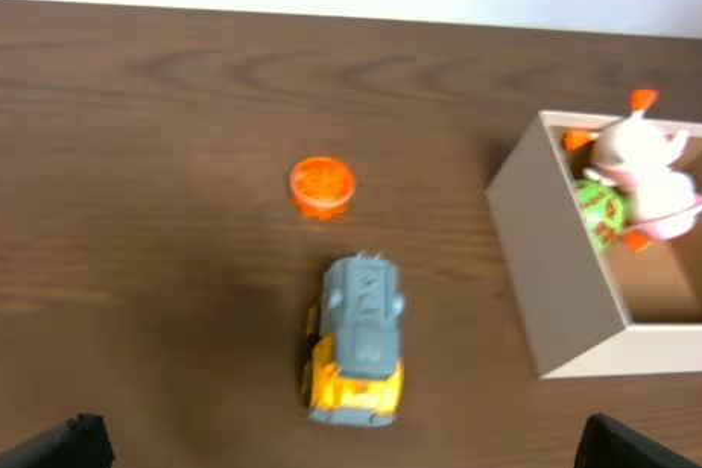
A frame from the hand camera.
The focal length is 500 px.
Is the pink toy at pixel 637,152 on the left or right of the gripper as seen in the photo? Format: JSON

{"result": "right"}

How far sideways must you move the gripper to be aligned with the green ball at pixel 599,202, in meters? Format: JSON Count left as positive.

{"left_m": -0.212}

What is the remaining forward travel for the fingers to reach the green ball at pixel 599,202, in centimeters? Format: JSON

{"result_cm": 30.8}

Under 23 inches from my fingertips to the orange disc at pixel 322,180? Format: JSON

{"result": true}

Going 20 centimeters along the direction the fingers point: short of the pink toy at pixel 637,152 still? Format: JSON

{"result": true}

